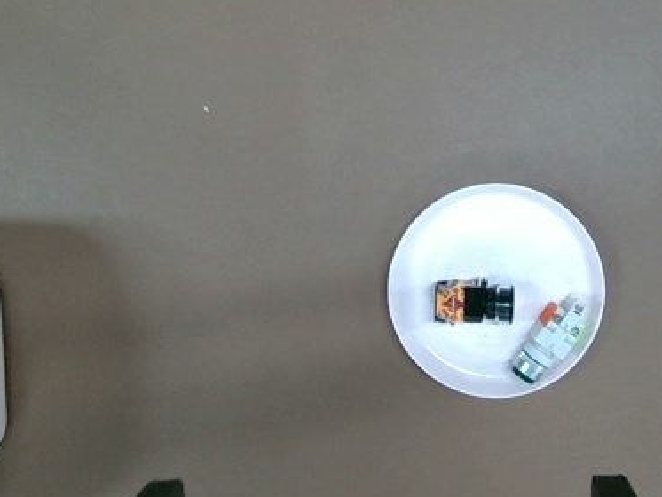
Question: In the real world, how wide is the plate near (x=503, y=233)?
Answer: 0.185 m

